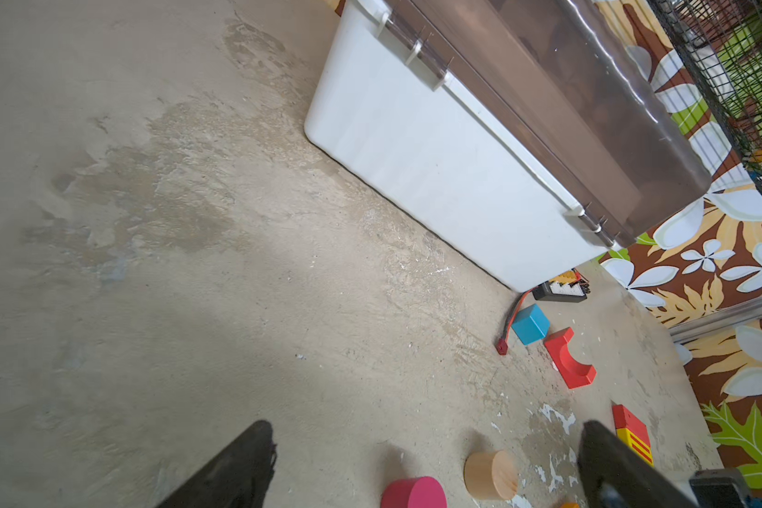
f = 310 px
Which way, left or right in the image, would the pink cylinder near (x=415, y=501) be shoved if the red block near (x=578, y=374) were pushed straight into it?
Left.
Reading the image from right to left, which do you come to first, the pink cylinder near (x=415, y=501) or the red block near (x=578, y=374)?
The red block.
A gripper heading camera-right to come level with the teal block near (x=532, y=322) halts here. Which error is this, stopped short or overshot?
Stopped short.
